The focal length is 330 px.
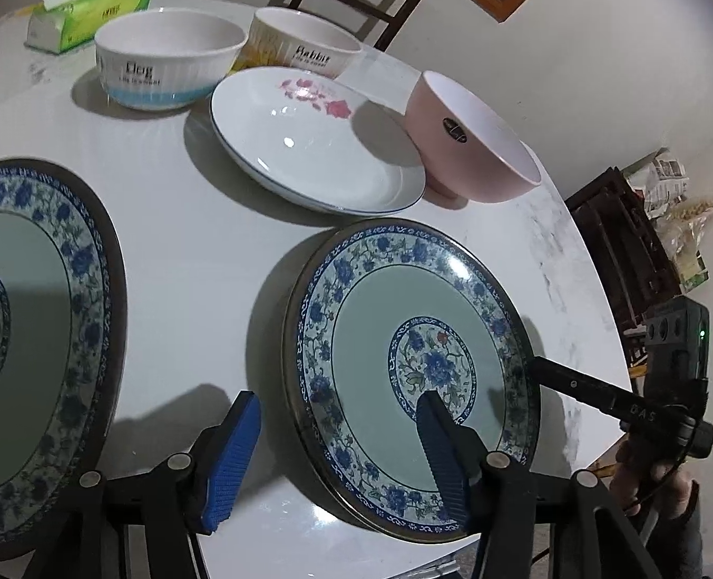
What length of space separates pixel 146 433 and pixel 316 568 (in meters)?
0.10

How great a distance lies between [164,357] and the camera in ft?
0.40

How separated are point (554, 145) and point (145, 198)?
194.0 centimetres

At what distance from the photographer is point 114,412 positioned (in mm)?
93

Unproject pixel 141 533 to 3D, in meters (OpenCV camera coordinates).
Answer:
(-0.087, 0.098, 0.081)

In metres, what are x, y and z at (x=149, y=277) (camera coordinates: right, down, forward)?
(-0.100, -0.008, 0.135)

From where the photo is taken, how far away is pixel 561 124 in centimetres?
130.0

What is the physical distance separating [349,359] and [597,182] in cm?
238.0

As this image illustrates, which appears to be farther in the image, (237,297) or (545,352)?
(545,352)

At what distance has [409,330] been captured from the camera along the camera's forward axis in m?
0.19

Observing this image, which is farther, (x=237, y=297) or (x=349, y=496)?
(x=237, y=297)

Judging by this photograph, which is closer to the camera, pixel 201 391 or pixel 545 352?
pixel 201 391

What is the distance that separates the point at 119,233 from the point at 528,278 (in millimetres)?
374

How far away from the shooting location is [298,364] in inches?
5.28

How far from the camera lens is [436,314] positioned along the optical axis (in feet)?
0.70

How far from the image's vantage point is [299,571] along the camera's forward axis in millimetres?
105

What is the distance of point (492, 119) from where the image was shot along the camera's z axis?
31.4 cm

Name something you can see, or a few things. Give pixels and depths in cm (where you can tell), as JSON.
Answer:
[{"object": "green tissue pack", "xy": [88, 10]}, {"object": "pink bowl", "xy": [474, 140], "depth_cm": 21.5}, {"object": "blue band", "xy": [159, 98]}, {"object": "yellow band", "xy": [260, 57]}]
